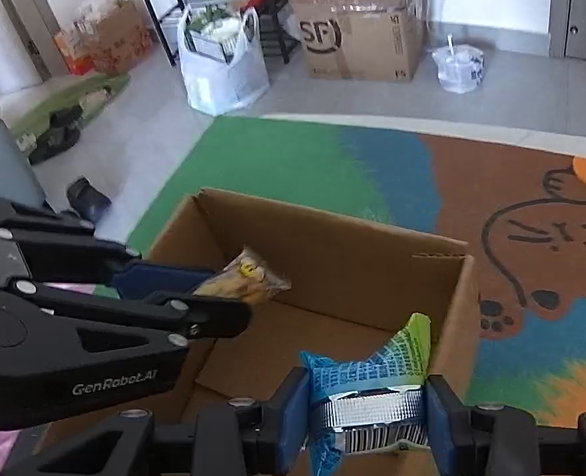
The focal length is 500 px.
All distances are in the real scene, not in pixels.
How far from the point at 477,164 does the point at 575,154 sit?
0.289 ft

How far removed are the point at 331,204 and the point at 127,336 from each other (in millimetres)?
268

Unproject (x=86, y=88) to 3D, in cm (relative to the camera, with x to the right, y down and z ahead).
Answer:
(-106.2, -75.5, 229.2)

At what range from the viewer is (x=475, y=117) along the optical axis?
58.08 inches

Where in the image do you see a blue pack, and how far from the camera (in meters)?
[369, 391], 0.121 meters

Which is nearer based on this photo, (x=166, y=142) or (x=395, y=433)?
(x=395, y=433)

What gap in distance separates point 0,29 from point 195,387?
106.57 inches

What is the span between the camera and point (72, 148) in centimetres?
195.0

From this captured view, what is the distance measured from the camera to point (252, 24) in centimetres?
162.5

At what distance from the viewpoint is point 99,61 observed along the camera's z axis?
2.27 meters

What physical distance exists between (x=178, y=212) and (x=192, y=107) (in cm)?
173.3

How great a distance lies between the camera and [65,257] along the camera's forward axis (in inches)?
7.55

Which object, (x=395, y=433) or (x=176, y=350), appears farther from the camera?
(x=176, y=350)

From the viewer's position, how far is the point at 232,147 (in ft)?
1.54

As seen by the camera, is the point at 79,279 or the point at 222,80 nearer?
the point at 79,279

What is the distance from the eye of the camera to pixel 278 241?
0.28 m

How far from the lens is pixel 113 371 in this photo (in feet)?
0.42

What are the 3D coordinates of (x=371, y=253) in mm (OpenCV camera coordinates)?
(39, 8, 248)
